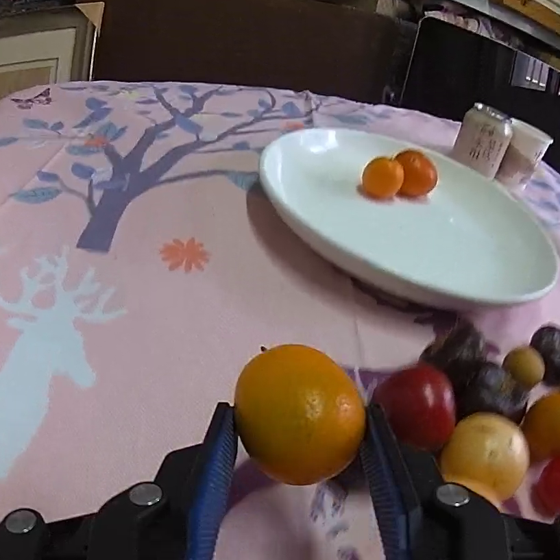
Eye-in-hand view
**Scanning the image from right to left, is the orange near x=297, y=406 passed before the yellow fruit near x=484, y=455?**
no

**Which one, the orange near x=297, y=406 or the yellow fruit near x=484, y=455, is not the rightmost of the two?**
the orange

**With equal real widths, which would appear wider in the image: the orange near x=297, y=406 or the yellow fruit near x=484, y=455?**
the orange

